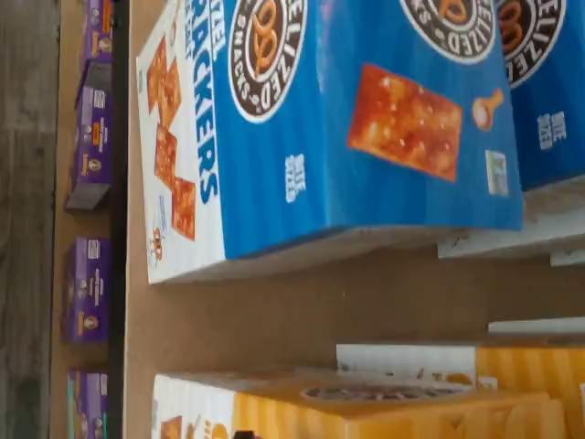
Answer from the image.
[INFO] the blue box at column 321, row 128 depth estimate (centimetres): 14.6
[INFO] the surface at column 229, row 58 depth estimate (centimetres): 20.6
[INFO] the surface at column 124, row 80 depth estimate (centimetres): 36.4
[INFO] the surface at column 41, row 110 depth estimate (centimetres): 101.6
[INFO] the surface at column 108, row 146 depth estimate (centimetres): 78.1
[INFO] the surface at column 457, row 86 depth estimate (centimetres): 16.1
